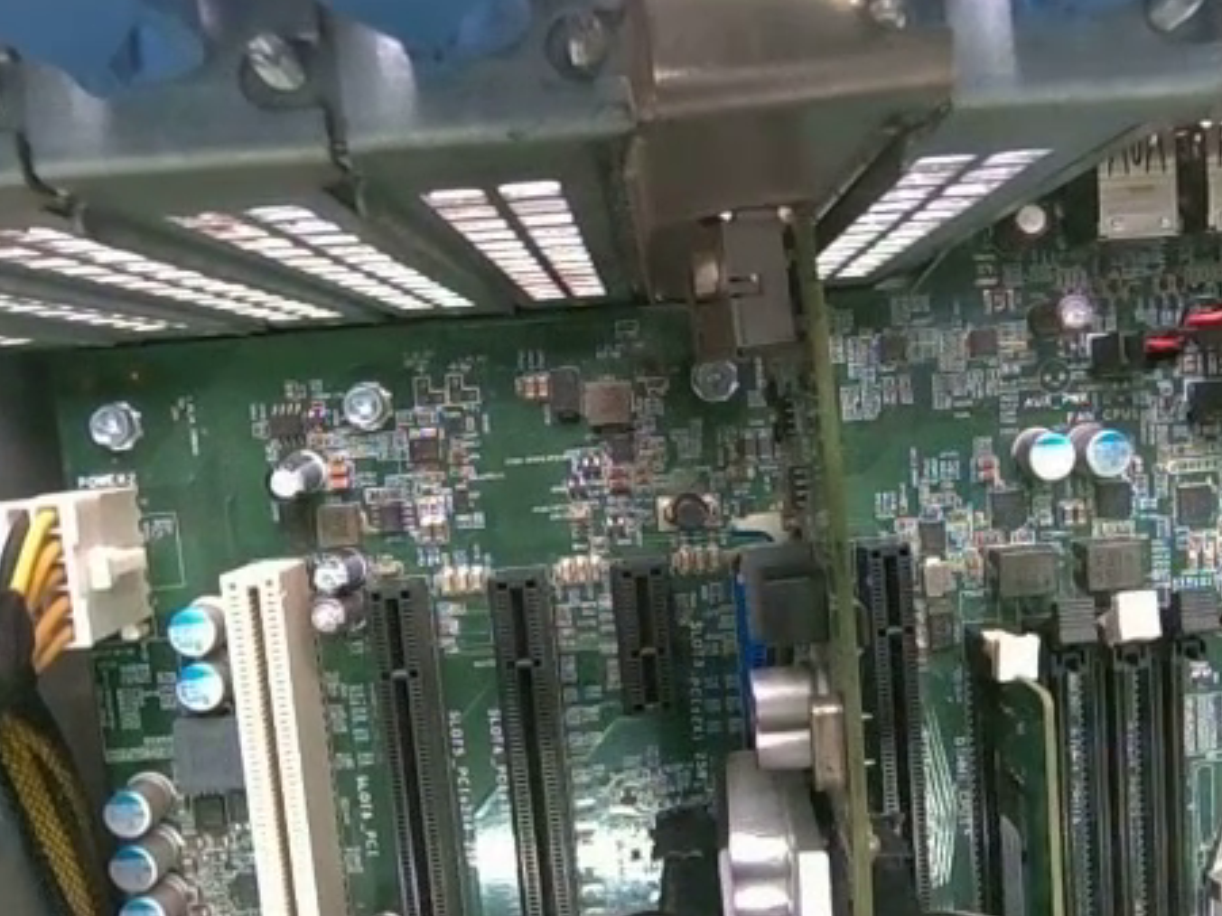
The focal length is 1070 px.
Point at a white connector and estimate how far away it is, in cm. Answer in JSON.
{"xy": [101, 535], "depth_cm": 16.6}
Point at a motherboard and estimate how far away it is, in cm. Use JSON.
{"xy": [1220, 624], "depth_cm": 19.1}
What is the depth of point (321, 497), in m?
0.18
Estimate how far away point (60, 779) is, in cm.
16.8
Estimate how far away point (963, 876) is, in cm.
19.1
